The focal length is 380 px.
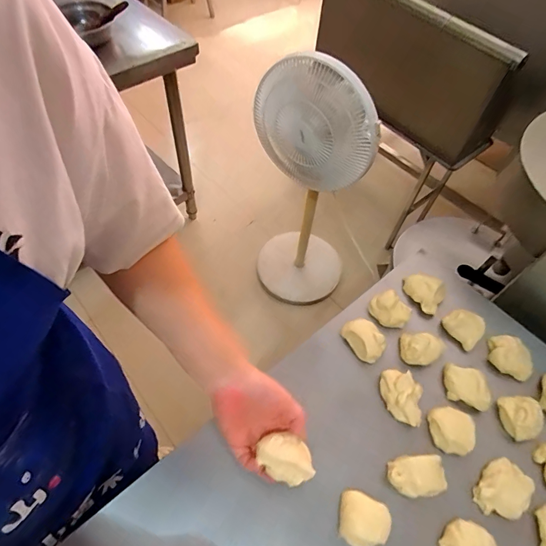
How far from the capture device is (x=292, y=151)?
988 millimetres

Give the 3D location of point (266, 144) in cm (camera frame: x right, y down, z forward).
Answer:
(-1.7, -36.0, 106.1)

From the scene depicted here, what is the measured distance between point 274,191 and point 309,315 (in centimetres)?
77.9

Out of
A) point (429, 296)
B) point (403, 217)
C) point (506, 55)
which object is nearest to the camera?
point (429, 296)

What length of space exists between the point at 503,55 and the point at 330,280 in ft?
3.04

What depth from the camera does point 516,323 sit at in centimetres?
63.0

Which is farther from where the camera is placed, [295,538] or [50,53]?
[295,538]

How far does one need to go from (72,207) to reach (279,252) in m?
1.43

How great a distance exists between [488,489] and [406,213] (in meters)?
1.31

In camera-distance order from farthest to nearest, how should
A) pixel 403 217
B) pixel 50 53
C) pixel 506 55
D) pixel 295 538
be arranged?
pixel 403 217 → pixel 506 55 → pixel 295 538 → pixel 50 53

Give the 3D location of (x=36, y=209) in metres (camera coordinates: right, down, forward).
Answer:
(-0.145, -0.039, 0.232)

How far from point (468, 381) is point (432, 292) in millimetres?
148

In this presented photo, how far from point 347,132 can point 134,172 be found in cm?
69.9

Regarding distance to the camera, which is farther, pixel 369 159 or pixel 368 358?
pixel 369 159

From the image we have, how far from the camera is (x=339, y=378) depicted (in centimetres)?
61.8

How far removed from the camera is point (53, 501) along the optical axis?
1.379 feet

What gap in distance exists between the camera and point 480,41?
43.40 inches

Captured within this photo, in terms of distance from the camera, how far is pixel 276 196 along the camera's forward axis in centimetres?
199.6

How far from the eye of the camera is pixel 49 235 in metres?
0.24

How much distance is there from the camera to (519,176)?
0.66 m

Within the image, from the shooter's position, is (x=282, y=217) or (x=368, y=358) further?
(x=282, y=217)

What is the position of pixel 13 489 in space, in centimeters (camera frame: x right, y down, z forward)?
(-24.8, 20.7, 36.2)

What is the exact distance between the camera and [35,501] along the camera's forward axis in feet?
1.28
